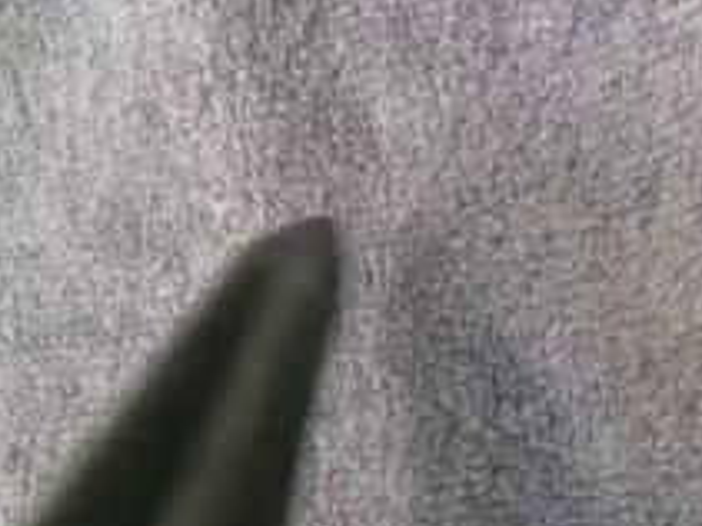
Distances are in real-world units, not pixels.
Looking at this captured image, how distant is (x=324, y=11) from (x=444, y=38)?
1.7 cm

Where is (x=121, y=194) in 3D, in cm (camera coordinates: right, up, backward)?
(-3.1, 0.9, -16.2)

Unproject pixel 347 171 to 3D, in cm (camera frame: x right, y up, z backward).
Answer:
(0.0, 1.2, -14.1)

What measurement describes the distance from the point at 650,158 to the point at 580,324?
0.021m

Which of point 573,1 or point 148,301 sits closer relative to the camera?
point 573,1

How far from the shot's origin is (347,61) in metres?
0.140

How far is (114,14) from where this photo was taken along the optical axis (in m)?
0.160

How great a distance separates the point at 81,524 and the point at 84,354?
3.10 inches

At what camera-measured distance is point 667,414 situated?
119 mm

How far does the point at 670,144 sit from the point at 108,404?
9.0cm

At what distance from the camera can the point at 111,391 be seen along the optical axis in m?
0.164

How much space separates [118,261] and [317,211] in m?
0.035

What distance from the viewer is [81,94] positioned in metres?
0.165

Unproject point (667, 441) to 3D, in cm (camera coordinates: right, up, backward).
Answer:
(3.6, -2.0, -11.9)

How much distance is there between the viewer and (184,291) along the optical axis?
0.516 feet

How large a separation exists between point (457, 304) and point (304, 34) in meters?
0.040

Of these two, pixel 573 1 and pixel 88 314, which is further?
pixel 88 314

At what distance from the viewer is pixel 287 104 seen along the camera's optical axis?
0.145 m

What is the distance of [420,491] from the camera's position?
137 mm

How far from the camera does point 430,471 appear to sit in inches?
5.35
